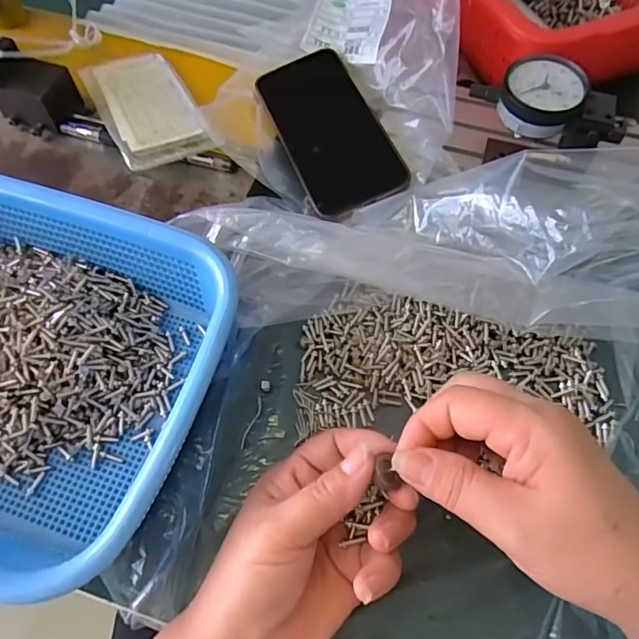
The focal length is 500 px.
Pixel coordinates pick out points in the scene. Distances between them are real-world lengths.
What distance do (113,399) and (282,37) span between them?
1.164 ft

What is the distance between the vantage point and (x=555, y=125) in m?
0.34

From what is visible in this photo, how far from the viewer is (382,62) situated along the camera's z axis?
0.41 meters

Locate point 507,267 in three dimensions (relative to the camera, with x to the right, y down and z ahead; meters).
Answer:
(0.118, -0.033, 0.314)

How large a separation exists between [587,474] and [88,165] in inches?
15.77

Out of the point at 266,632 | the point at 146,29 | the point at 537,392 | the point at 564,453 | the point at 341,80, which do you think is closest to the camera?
the point at 564,453

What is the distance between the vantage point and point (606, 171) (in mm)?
335

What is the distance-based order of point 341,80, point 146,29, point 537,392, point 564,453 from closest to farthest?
point 564,453
point 537,392
point 341,80
point 146,29

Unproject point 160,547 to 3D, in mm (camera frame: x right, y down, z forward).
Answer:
(-93, 133, 293)

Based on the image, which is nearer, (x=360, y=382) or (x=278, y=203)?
(x=360, y=382)

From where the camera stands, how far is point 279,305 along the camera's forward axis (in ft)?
1.15

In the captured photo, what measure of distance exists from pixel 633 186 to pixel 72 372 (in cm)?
38.0

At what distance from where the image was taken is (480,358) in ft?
1.12

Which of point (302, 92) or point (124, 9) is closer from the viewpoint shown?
point (302, 92)

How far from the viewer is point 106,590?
284mm

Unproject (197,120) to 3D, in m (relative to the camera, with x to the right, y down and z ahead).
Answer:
(-0.095, -0.155, 0.392)

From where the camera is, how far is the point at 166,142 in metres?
0.38

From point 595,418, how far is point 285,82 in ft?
1.17

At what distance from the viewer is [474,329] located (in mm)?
348

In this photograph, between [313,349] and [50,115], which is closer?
[313,349]

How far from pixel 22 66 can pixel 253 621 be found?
42.1 centimetres

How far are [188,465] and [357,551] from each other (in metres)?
0.12

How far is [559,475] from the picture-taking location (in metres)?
0.20
